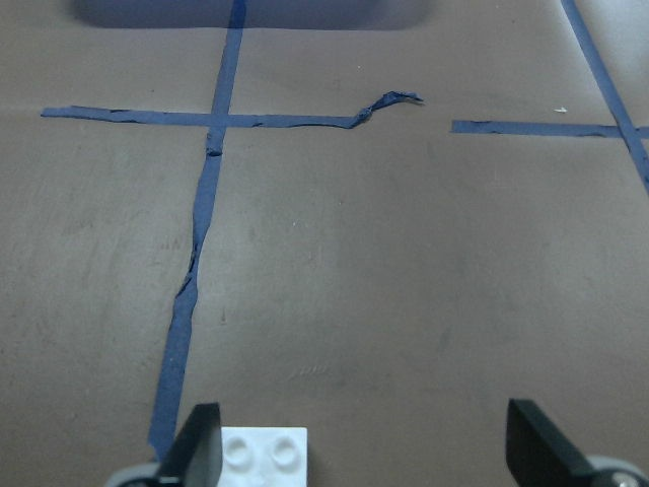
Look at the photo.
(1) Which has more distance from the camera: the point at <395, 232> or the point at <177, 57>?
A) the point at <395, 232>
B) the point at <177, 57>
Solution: B
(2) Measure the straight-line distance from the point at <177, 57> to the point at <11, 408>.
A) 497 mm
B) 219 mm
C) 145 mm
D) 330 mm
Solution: B
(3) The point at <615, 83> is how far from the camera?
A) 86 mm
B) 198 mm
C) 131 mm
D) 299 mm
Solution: D
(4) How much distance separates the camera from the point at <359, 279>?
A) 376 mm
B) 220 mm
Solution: B
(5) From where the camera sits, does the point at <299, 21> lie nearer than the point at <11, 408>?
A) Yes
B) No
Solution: B
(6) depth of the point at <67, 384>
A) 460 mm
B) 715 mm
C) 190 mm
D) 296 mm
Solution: C
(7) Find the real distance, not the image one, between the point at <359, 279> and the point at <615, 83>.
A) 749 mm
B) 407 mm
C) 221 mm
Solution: C
